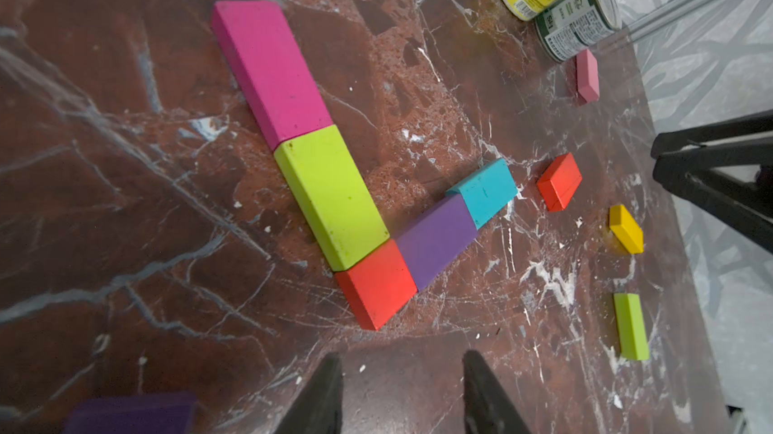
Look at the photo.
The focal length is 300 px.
<question>Say whether the purple cube near (x=126, y=428) is less than 5 centimeters from the pincer tips. (yes/no)</question>
<answer>No.</answer>
